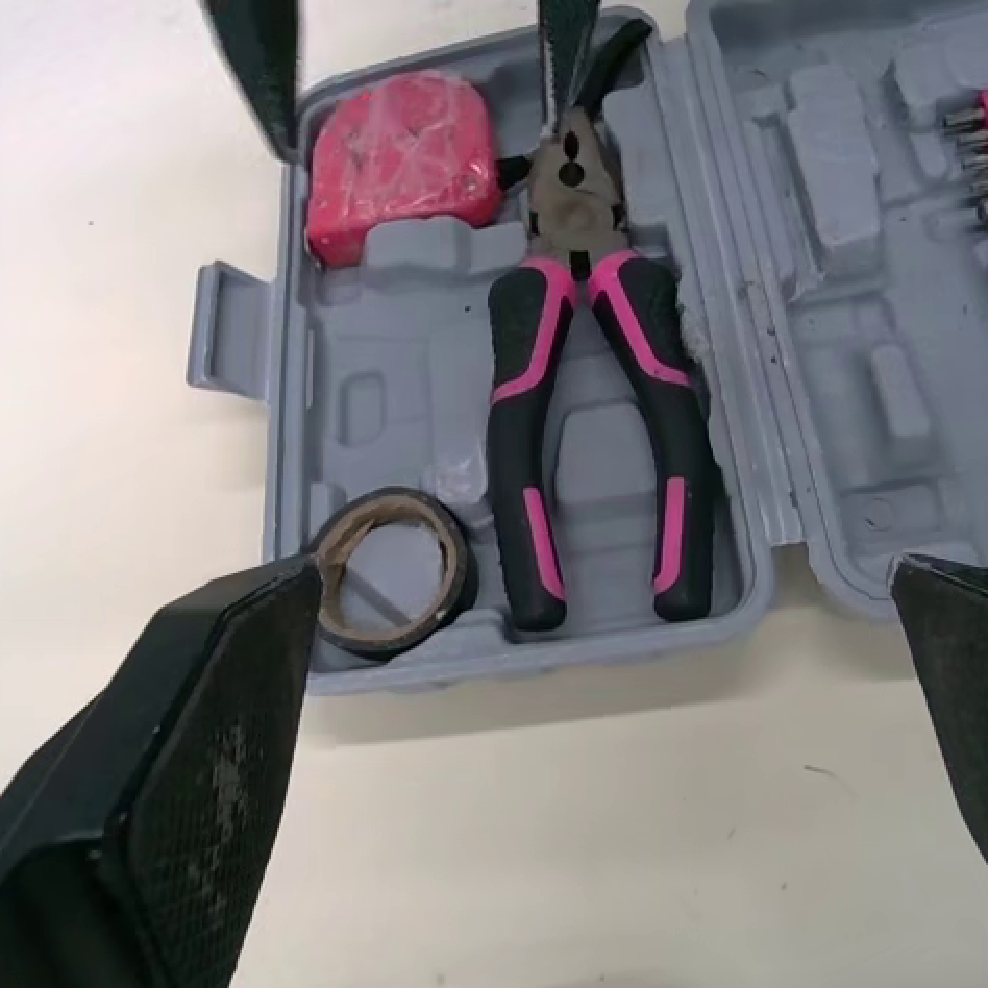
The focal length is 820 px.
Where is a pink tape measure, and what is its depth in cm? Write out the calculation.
Location: (399, 167)
Endpoints: (309, 190), (493, 134)
Span in the image = sqrt((493 - 309)**2 + (190 - 134)**2) = 192 px
Actual span ~ 5.8 cm
Distance = focal length * actual span / span in the image = 820 * 5.8 / 192 = 24.8 cm
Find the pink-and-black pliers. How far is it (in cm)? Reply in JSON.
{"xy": [653, 344], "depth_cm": 20.3}
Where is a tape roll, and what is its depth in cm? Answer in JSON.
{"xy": [390, 595], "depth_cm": 20.3}
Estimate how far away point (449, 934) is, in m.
0.177
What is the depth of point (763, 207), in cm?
21.2
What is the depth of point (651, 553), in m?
0.195
